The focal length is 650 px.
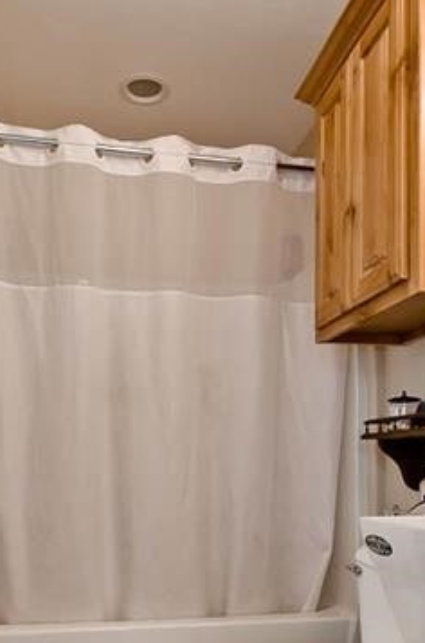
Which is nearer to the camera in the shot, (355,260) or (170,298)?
(355,260)

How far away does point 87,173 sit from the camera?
7.19ft

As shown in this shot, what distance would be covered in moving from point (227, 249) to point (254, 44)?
2.14 ft

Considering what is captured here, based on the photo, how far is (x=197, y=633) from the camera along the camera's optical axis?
1962 millimetres

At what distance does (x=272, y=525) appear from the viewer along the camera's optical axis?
7.23 feet

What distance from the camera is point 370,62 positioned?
70.5 inches

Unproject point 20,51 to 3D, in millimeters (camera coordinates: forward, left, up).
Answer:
(2315, 644, 867)

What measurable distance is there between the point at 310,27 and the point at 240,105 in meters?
0.45

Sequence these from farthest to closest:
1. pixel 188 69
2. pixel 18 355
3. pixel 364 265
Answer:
pixel 188 69, pixel 18 355, pixel 364 265

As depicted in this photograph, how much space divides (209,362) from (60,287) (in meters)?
0.55

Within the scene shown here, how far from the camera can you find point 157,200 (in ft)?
7.38

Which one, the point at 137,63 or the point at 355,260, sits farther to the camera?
the point at 137,63

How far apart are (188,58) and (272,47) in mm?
280

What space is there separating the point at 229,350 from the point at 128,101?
1059 millimetres

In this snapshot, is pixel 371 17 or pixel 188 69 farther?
pixel 188 69

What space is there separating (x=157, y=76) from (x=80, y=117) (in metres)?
0.42

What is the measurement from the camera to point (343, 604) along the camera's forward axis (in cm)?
222

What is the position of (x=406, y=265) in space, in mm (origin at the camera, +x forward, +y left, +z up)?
(1516, -417, 108)

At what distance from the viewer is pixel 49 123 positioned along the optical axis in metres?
2.77

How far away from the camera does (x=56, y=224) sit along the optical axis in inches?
85.2

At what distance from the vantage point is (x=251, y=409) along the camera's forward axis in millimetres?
2231

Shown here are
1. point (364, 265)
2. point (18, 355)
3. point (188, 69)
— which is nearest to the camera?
point (364, 265)

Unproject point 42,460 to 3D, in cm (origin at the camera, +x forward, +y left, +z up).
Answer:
(204, 55, -45)
